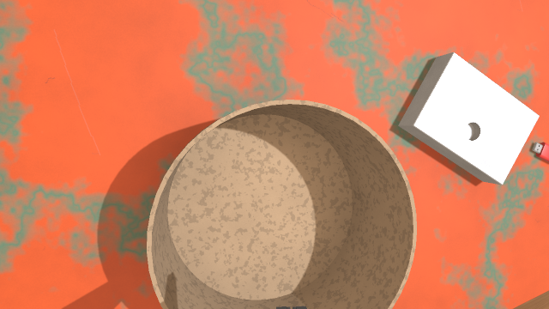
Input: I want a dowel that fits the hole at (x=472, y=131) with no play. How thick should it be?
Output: around 1.5cm
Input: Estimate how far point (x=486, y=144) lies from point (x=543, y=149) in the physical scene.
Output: around 7.4cm
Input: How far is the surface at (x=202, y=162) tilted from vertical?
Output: around 90°
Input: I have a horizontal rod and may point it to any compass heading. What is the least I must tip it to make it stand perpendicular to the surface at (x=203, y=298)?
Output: around 3°
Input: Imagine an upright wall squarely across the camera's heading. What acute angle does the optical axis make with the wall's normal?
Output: around 77°
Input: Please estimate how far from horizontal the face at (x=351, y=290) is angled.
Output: around 88°
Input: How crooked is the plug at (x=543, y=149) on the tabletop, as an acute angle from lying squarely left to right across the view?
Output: around 23°
